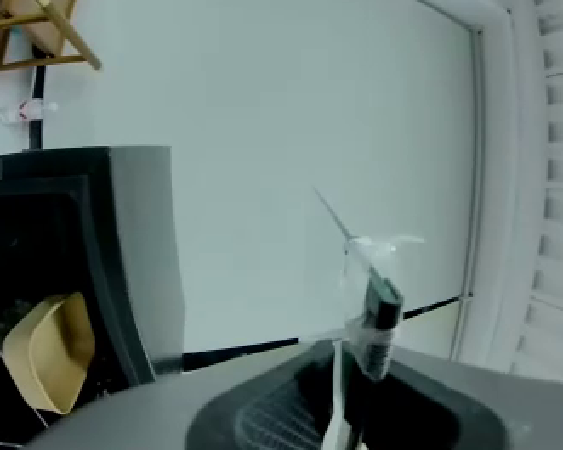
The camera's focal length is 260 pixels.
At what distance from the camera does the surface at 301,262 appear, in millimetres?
Approximately 1084mm.
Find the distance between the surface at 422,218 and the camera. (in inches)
Approximately 48.0in.
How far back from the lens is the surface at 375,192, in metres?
Approximately 1.116m.
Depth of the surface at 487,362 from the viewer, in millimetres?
Approximately 1342mm.
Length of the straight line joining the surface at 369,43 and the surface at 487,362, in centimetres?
Approximately 218.0cm.
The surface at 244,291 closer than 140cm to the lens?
Yes.
